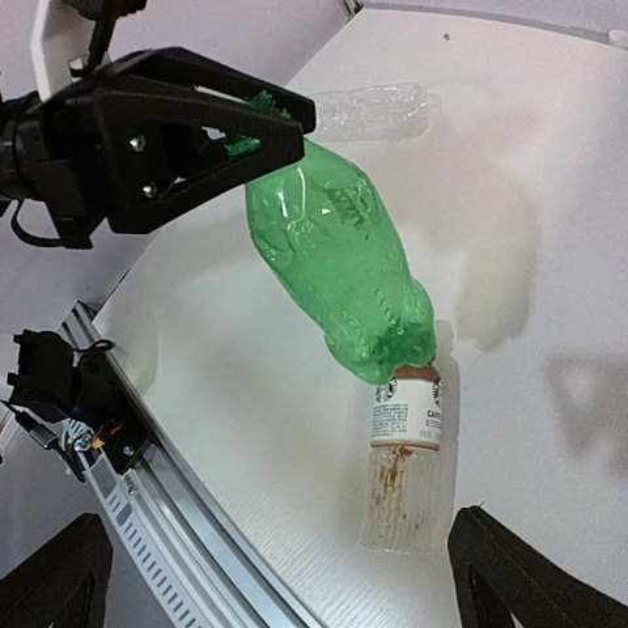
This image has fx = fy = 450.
Operator: Rotating the picture 90 degrees counterclockwise, which would sit farther right, the labelled bottle seen at (x=401, y=489) or the green bottle seen at (x=326, y=236)?
Robot: the labelled bottle
Operator: A time-of-flight sensor at the camera times light round trips. Which gives the shorter round trip: the green bottle seen at (x=326, y=236) or the labelled bottle seen at (x=401, y=489)?
Robot: the green bottle
Operator: After a quarter turn clockwise of the image, which of the green bottle seen at (x=326, y=236) or the labelled bottle seen at (x=401, y=489) lies closer to the right edge?
Robot: the green bottle
Operator: If an editor dragged the two together until they overlapped, respecting occlusion by depth, which of the green bottle seen at (x=326, y=236) or the labelled bottle seen at (x=401, y=489) would get covered?
Robot: the labelled bottle
